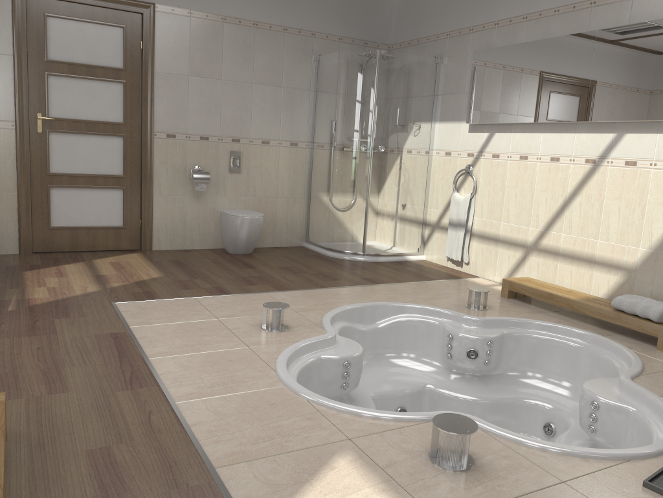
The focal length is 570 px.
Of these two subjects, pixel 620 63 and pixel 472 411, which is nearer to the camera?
pixel 472 411

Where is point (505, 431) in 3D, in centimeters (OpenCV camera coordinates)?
(64, 67, 211)

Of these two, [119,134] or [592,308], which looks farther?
[119,134]

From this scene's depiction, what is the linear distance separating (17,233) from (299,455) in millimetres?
3816

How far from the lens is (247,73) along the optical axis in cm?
538

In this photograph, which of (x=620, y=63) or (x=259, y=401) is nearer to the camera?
(x=259, y=401)

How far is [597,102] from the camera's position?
3.84 meters

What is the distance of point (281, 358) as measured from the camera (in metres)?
2.71

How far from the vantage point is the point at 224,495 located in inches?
65.0

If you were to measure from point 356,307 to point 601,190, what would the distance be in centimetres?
187

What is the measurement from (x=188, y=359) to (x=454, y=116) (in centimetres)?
354

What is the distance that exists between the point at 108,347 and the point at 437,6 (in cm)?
432

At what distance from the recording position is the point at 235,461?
184 centimetres

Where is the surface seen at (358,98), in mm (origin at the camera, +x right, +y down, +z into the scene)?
(243, -1356, 5195)

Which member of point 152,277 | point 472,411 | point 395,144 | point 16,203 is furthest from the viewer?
point 395,144

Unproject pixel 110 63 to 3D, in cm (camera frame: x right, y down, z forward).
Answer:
(-186, -156, 483)

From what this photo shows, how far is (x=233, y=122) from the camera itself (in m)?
5.40

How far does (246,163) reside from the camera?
5528 mm

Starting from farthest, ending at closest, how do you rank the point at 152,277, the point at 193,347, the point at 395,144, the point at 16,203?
the point at 395,144 > the point at 16,203 > the point at 152,277 > the point at 193,347

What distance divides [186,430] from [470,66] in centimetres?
412

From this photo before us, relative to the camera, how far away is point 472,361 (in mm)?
3498

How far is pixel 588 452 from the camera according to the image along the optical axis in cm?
200

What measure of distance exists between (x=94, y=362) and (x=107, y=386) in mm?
294
